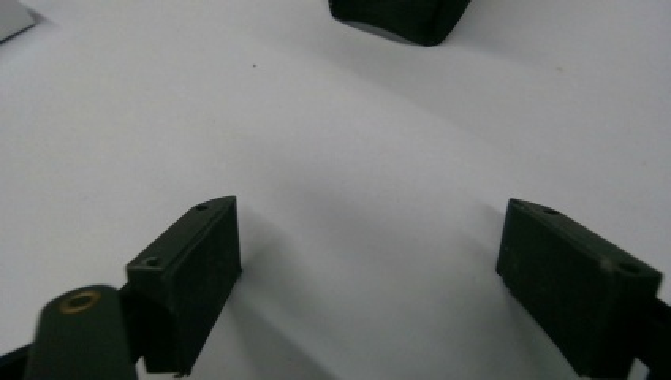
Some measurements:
The point at x=209, y=174 lies at roughly 11.7 cm from the camera.
The point at x=160, y=117 lies at roughly 13.1 cm from the camera.
The point at x=157, y=219 lies at roughly 10.9 cm from the camera.
The point at x=415, y=271 lies at roughly 9.9 cm from the camera.
The point at x=580, y=81 lies at roughly 13.5 cm from the camera.
The point at x=510, y=287 lies at roughly 8.8 cm from the camera.
The distance of the point at x=21, y=70 from the point at x=510, y=287 is about 20.3 cm.
